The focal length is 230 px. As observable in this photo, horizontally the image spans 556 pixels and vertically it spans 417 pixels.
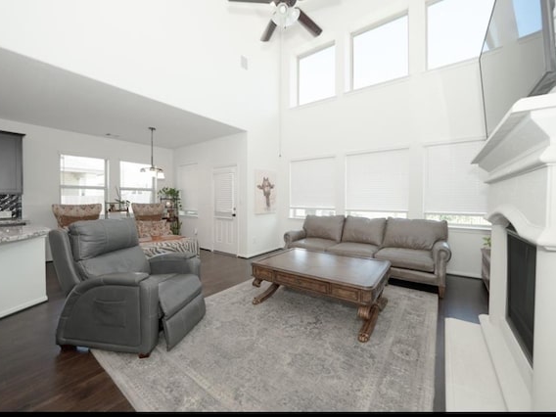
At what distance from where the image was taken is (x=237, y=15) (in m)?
4.52

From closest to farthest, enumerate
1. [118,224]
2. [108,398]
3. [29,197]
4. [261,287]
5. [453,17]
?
[108,398]
[118,224]
[261,287]
[453,17]
[29,197]

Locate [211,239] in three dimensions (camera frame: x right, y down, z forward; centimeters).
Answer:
(-164, 77, 575)

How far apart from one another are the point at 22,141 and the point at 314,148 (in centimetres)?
554

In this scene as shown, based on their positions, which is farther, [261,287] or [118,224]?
[261,287]

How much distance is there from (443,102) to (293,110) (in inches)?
121

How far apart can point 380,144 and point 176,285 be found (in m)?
4.16

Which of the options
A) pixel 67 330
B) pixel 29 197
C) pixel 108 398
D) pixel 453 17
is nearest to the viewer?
pixel 108 398

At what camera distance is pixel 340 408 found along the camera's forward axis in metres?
1.38

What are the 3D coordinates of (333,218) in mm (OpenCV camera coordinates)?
(1116, 206, 4545)

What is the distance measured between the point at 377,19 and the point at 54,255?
6375mm

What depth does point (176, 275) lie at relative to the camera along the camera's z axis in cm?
243

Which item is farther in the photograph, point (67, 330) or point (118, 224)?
point (118, 224)

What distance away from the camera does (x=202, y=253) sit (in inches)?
218

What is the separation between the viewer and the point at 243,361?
5.90 ft

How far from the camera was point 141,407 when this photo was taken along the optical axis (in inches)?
55.6

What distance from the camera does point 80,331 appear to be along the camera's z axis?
6.31 feet

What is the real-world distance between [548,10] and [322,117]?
4.22m

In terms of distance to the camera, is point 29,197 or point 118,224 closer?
point 118,224

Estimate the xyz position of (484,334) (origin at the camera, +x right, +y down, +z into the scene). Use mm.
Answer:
(1848, 1127, 1993)

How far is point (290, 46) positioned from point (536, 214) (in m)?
6.14

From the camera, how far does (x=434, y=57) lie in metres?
4.03

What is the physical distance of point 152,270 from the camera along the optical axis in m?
2.61
